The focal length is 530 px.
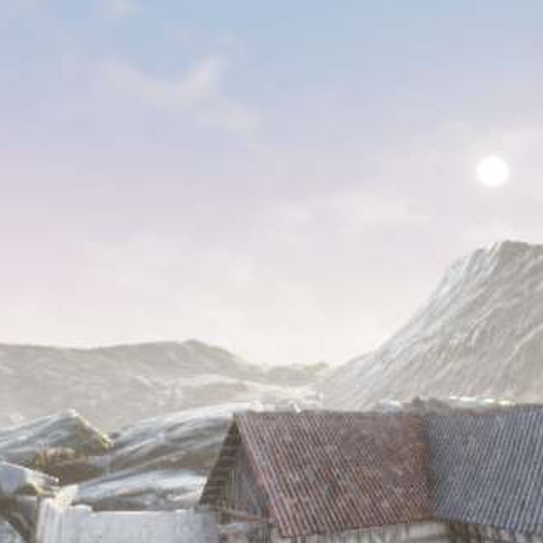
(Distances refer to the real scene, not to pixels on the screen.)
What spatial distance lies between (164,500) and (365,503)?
43.0 feet

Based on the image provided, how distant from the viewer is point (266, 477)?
16.1 m

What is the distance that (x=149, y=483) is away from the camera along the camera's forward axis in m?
29.0

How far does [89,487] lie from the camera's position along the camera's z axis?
31.1m

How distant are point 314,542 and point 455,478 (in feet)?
17.4

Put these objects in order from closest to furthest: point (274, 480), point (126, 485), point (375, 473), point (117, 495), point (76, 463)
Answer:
point (274, 480) → point (375, 473) → point (117, 495) → point (126, 485) → point (76, 463)

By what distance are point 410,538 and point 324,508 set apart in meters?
2.91

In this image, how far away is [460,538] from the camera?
17.3m

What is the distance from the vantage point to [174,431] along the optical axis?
34930 millimetres

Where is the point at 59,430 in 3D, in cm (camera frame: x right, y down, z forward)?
(-1243, 920, 3409)

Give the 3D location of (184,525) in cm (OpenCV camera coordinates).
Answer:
(-288, 859, 1991)

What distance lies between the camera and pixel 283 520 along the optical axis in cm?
1505

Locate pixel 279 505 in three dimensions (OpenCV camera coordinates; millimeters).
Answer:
(302, 6216, 15399)

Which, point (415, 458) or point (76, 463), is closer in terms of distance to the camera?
point (415, 458)

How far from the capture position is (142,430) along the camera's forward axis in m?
37.9

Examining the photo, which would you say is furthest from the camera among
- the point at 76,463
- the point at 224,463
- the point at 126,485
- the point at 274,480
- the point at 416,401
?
the point at 416,401

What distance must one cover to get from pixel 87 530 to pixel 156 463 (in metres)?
14.0

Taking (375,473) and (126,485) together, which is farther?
(126,485)

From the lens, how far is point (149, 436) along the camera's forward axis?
36.5 metres

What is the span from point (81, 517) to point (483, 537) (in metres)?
12.6

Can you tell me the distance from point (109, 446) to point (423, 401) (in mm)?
20942

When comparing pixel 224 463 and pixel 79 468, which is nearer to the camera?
pixel 224 463

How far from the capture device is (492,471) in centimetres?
1661
